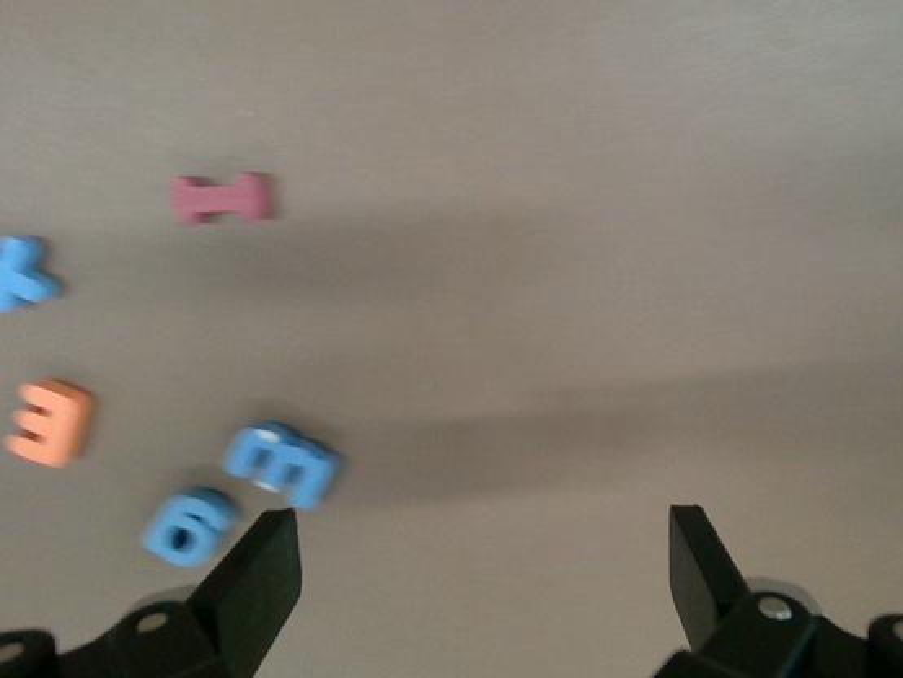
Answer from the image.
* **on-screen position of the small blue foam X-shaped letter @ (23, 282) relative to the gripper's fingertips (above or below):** Above.
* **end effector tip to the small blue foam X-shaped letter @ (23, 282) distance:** 8 in.
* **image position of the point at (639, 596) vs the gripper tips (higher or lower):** Lower.
